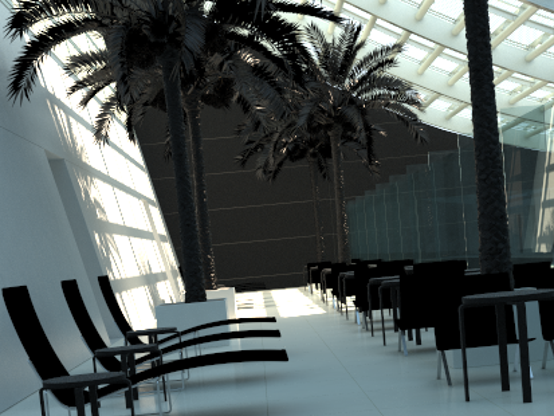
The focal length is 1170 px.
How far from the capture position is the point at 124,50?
1547cm

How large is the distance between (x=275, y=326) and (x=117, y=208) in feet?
27.3

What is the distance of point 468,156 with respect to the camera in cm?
1663

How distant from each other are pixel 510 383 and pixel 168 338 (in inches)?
221

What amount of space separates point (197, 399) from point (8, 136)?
7.07m

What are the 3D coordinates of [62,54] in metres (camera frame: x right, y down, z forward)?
(-4.72, -3.30, 26.76)

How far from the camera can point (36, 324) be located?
933 cm

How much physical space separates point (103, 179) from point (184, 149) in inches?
377

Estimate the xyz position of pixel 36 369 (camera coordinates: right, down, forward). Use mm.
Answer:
(-1762, 1183, 8537)

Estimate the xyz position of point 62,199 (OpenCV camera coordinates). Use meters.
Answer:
(-3.77, -0.12, 20.93)

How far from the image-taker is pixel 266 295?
35741 mm

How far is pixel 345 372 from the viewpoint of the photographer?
11.4m

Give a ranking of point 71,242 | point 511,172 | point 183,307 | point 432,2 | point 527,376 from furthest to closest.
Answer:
point 432,2
point 71,242
point 183,307
point 511,172
point 527,376

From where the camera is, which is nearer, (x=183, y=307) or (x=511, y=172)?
(x=511, y=172)

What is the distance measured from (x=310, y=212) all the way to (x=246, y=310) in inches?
594

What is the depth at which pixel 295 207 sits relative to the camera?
137 feet

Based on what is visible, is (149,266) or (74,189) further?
(149,266)

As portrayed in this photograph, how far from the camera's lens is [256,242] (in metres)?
41.8

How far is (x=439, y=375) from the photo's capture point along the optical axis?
1014cm

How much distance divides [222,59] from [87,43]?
13.8 meters

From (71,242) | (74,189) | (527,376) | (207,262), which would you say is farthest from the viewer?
(207,262)

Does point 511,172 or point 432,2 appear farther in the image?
point 432,2

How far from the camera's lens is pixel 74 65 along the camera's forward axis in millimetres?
22282
